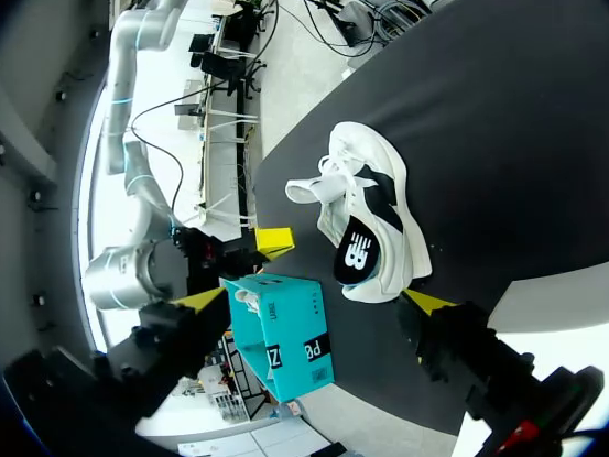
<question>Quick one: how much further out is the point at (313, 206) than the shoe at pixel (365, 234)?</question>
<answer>26.2 centimetres</answer>
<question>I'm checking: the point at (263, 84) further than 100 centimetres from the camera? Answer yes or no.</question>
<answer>yes</answer>
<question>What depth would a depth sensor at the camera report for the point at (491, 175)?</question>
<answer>20.3 centimetres</answer>
